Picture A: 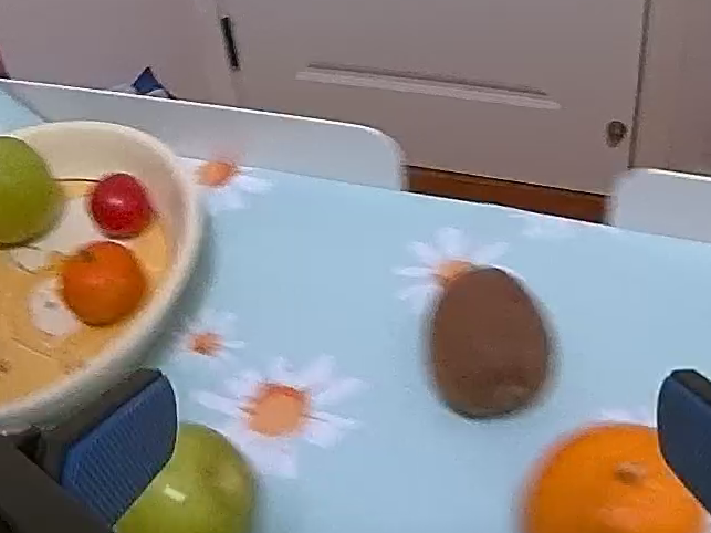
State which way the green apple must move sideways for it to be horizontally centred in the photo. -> right
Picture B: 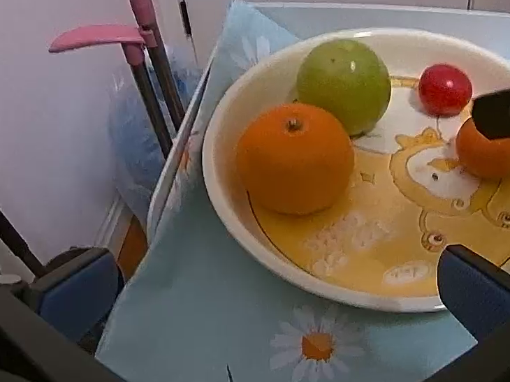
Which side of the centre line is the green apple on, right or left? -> right
